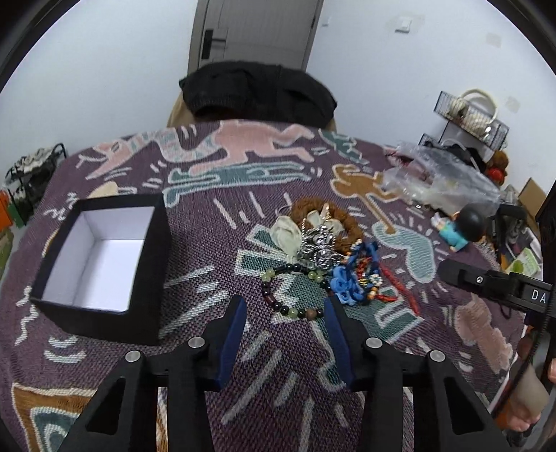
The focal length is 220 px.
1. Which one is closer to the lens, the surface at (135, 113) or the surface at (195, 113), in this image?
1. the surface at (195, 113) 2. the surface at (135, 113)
1.
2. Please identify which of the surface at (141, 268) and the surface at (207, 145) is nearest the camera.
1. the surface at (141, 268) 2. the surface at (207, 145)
1.
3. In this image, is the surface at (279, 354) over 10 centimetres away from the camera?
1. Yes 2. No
1.
